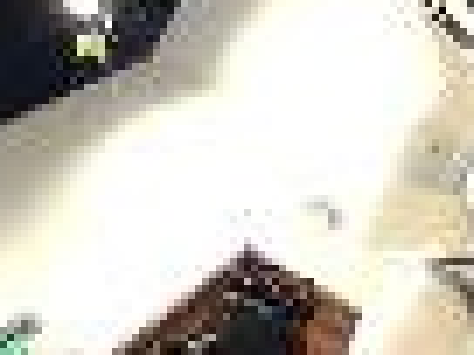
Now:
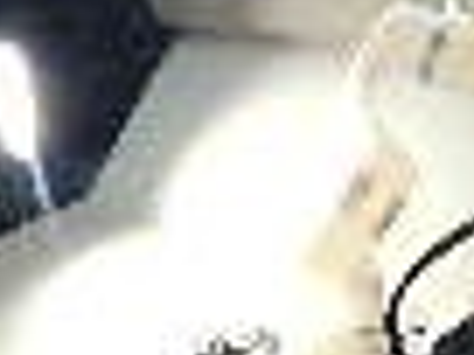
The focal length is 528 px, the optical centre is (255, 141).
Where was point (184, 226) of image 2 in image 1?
[243, 88]
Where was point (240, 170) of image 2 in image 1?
[303, 36]
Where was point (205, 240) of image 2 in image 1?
[264, 105]
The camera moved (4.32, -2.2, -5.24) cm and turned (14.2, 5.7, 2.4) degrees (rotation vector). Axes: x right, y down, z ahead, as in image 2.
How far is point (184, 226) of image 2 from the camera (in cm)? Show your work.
Same point in image 1: (243, 88)
Lens distortion: small
With the camera's turn undone = (243, 88) rotated by (-14.2, -5.7, -2.4) degrees = (190, 221)
Shift in x = 190 − 184 = 6 px, too small to triangulate
Depth ≈ 270.6 cm
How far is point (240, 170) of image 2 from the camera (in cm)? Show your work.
Same point in image 1: (303, 36)
Lens distortion: small
With the camera's turn undone = (303, 36) rotated by (-14.2, -5.7, -2.4) degrees = (248, 168)
Shift in x = 248 − 240 = 8 px, too small to triangulate
Depth ≈ 277.5 cm
